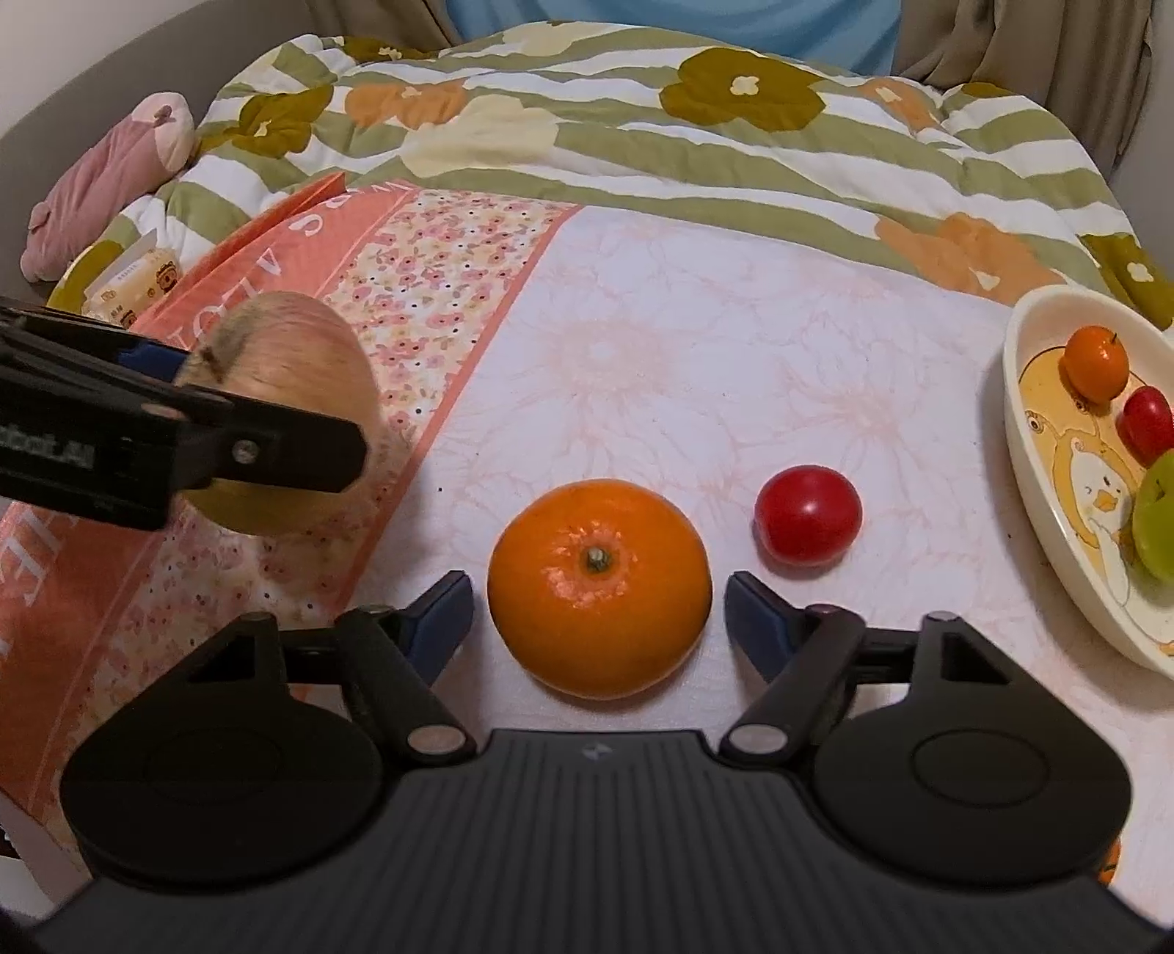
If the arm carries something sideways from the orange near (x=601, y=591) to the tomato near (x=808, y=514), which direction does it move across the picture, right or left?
right

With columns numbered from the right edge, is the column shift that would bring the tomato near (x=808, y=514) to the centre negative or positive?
positive

